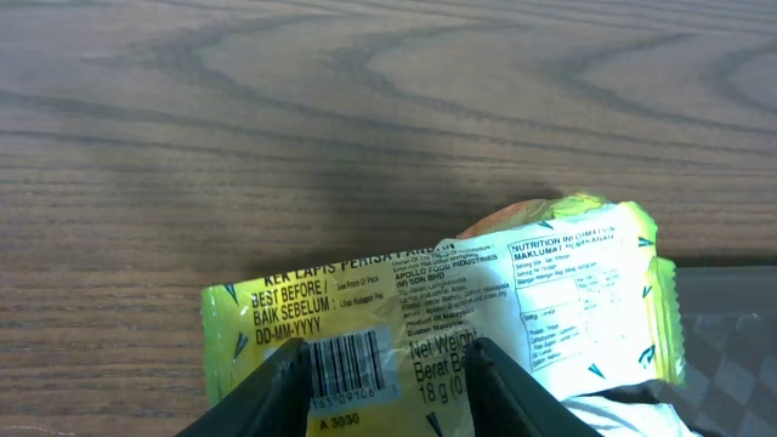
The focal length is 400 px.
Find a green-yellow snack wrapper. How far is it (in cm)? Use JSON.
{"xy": [551, 279], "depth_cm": 10.8}
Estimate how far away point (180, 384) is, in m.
0.12
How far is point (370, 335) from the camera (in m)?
0.10
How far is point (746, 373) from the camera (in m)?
0.14
